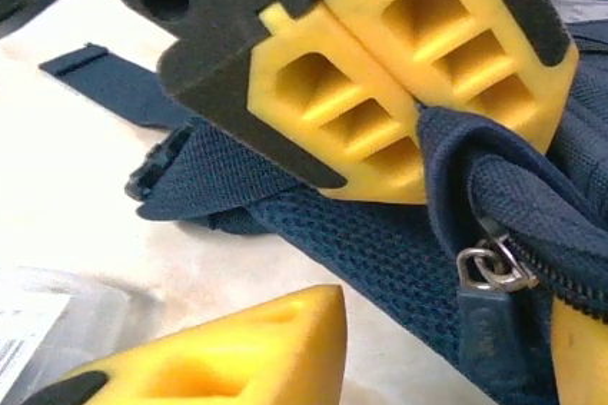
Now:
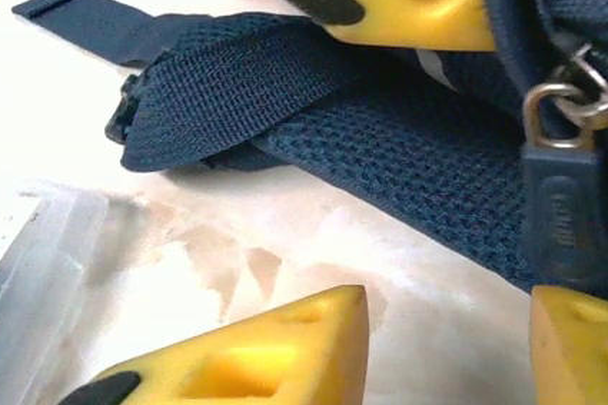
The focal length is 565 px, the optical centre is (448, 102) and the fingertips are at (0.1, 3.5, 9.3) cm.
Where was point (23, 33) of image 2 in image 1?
[49, 91]
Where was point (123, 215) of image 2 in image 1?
[140, 307]
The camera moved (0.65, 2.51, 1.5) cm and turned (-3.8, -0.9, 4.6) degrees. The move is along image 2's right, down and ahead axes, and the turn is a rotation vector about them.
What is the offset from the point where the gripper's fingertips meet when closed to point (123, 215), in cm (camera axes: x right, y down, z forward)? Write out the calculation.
In image 1: (140, 307)
Lens distortion: small
With the camera's turn undone = (140, 307) rotated by (3.8, 0.9, -4.6) degrees = (174, 287)
Disparity in y = 287 − 215 = 72 px
Pixels from centre = 287 − 102 = 185 px
Depth = (focal length × move down − pixels from centre × move ahead) / disparity = (565 × 2.51 − 185 × 1.5) / 72 = (1418.15 − 277.5) / 72 = 1140.65 / 72 = 15.8 cm
Right of the camera = (x − centre x) × depth / focal length = (123 − 448) × 15.8 / 565 = -9.1 cm
Down from the camera = (y − centre y) × depth / focal length = (215 − 102) × 15.8 / 565 = 3.2 cm
Offset = (right, down, depth) − fingertips = (-9.1, 3.2, 15.8) − (0.1, 3.5, 9.3) = (-9.2, -0.3, 6.5) cm
Is that point where the fingertips would close? no
